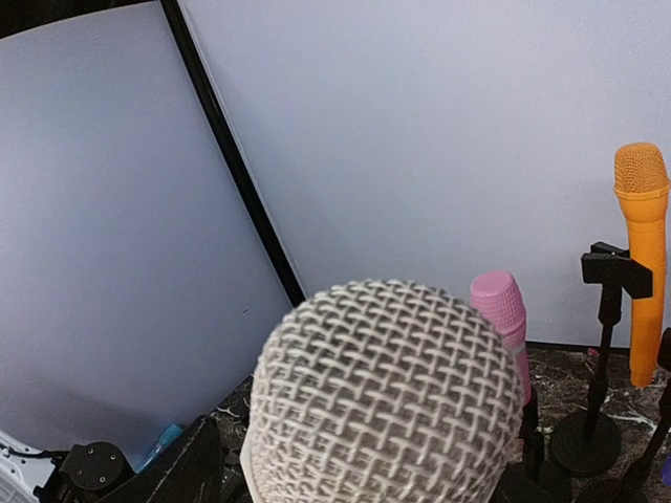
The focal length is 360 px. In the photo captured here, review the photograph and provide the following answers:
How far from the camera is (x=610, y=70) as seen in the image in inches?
12.34

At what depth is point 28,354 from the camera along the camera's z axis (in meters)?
0.49

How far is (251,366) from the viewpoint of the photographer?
0.89 m

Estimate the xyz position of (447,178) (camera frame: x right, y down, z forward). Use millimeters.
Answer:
(198, -119, 555)

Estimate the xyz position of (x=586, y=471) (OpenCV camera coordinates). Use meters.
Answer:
(0.336, 0.283, 0.317)

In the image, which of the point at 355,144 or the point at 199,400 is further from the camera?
the point at 199,400

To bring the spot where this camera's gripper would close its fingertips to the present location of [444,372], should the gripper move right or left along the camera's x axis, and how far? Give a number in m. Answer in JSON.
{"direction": "right", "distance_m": 0.019}

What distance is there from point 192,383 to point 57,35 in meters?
0.84

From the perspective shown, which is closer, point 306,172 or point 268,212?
point 306,172

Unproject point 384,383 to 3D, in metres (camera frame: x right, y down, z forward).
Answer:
(0.009, 0.021, 0.054)

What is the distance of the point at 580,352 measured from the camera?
503mm

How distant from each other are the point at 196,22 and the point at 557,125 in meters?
0.78

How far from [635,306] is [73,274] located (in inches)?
32.73

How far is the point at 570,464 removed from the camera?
1.105ft

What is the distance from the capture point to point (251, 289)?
898 mm

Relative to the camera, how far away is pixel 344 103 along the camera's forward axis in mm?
596

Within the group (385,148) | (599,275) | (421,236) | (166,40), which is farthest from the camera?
(166,40)

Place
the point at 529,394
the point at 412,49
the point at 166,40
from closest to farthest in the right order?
1. the point at 529,394
2. the point at 412,49
3. the point at 166,40

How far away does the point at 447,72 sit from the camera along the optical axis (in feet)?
1.51

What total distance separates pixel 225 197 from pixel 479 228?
582mm

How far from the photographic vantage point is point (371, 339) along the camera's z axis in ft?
0.20

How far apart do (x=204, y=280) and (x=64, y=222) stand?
347mm

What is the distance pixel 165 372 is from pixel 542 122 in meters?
0.85

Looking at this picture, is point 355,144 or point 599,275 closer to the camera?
point 599,275

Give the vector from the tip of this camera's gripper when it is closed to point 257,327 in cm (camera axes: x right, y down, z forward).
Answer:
(-17.8, 14.4, 81.2)

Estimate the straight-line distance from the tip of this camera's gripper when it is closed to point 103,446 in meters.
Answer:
0.30

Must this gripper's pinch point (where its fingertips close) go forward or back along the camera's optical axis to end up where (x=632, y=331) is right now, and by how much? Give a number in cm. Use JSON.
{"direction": "forward", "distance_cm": 14.5}
